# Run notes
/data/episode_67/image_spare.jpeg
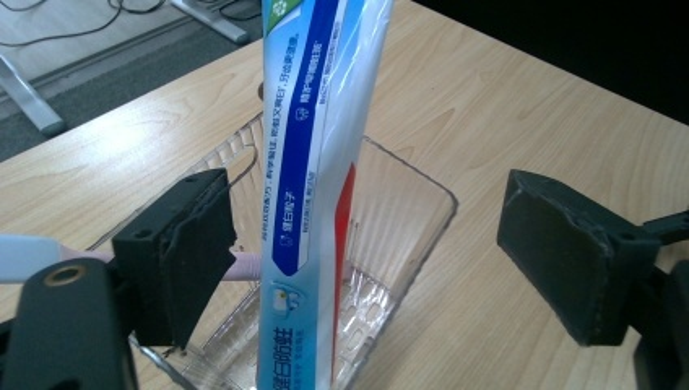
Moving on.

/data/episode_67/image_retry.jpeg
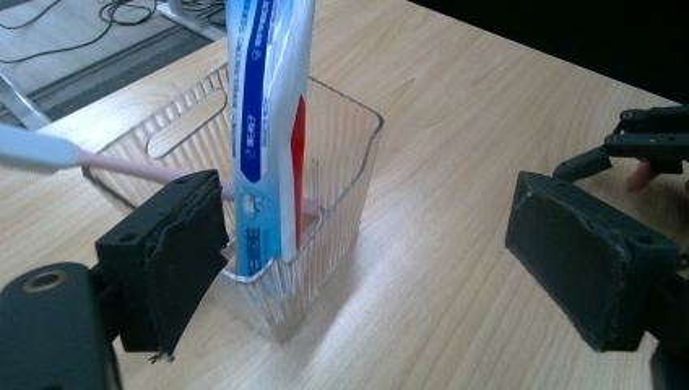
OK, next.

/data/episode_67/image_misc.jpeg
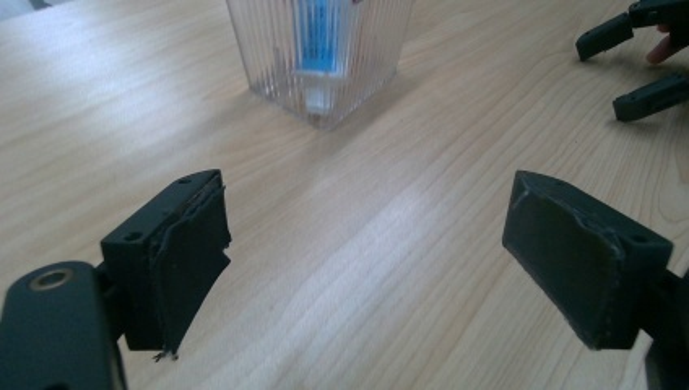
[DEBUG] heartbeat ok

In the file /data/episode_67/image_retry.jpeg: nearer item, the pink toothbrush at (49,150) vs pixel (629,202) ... pink toothbrush at (49,150)
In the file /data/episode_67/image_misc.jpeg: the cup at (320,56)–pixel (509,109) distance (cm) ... 16
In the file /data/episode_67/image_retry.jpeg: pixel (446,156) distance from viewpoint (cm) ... 31
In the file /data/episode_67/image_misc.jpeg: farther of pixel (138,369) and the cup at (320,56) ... cup at (320,56)
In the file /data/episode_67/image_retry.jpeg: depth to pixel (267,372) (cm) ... 20
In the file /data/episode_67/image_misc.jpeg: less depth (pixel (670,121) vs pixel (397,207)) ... pixel (397,207)
